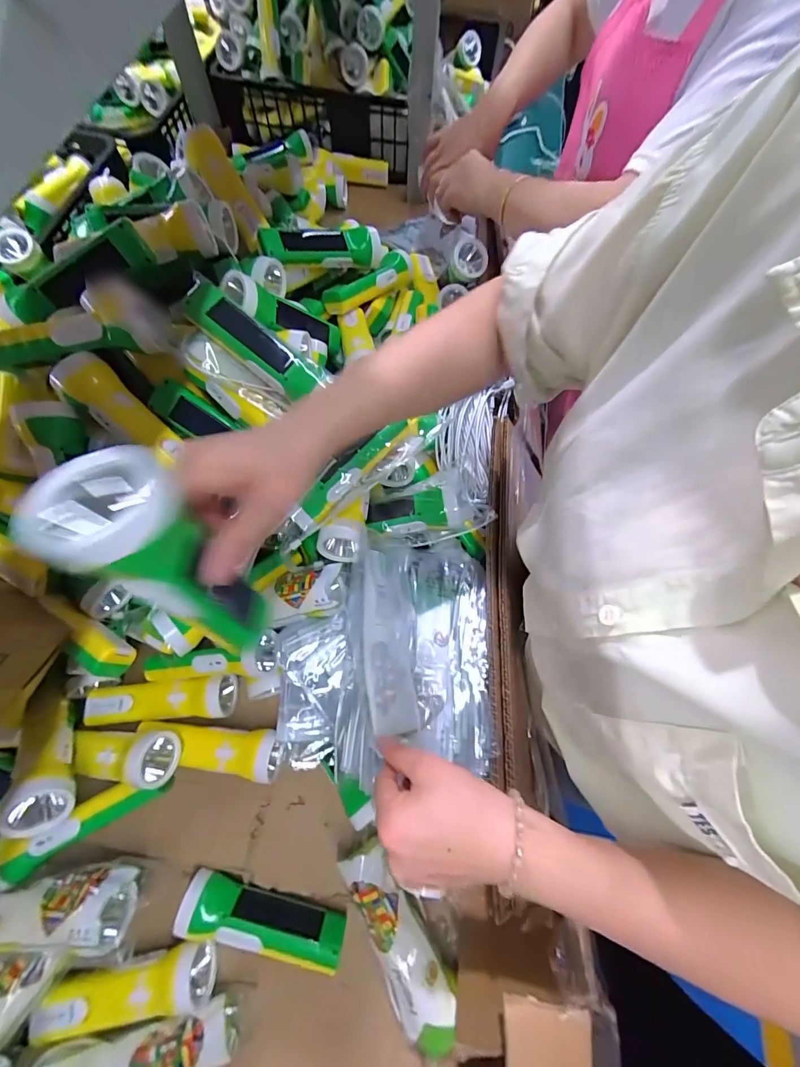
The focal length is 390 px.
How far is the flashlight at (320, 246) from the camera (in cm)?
54.8
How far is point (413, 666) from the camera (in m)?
0.39
